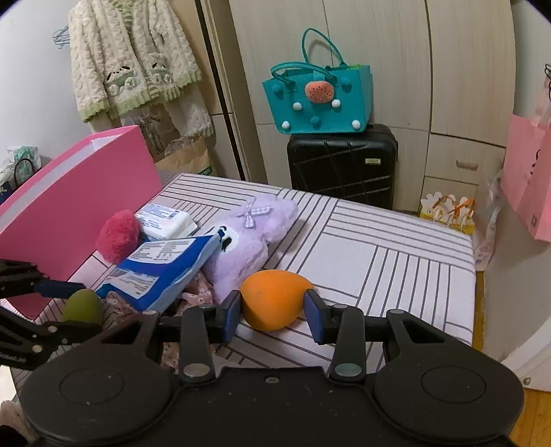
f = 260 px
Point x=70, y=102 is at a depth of 37.9 inches.
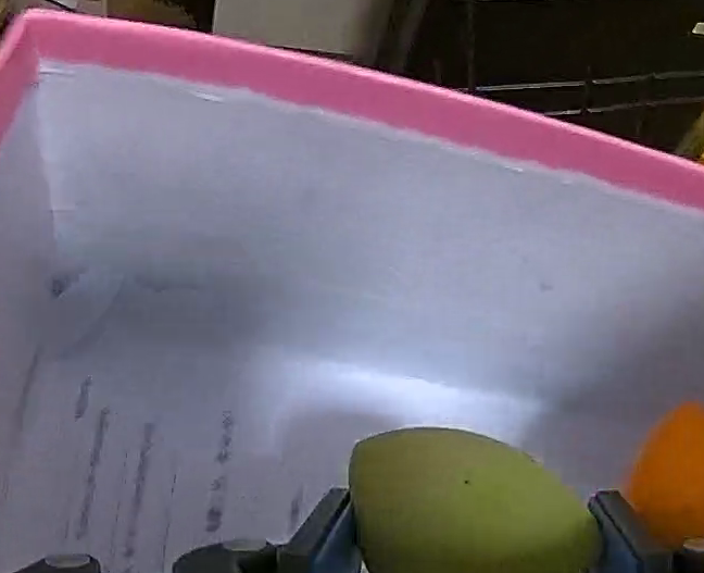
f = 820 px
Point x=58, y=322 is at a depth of 8.0 inches.
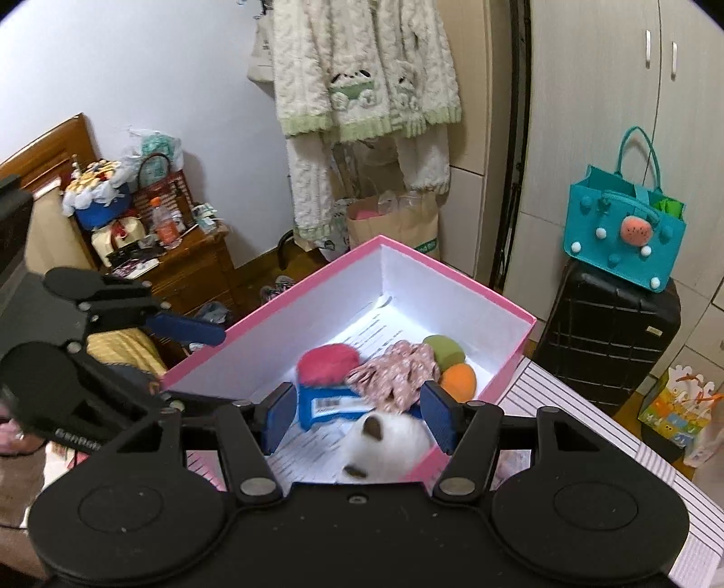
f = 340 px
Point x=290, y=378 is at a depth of 14.7 inches.
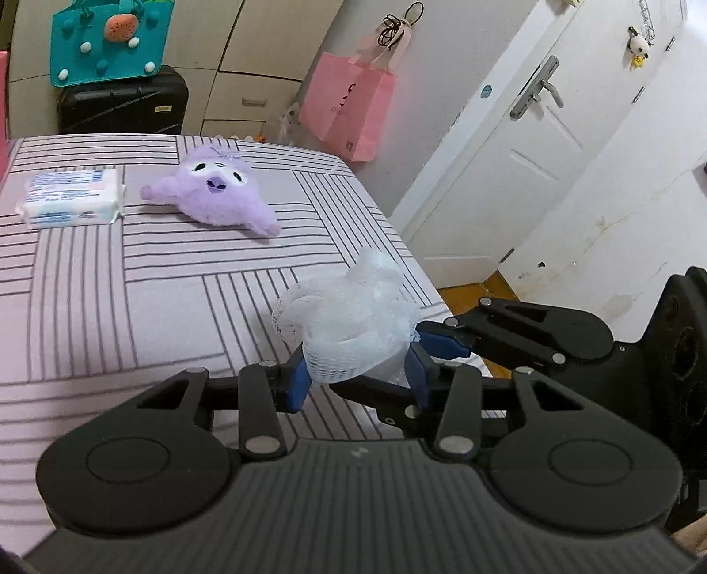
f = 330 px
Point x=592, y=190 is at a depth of 46.2 inches.
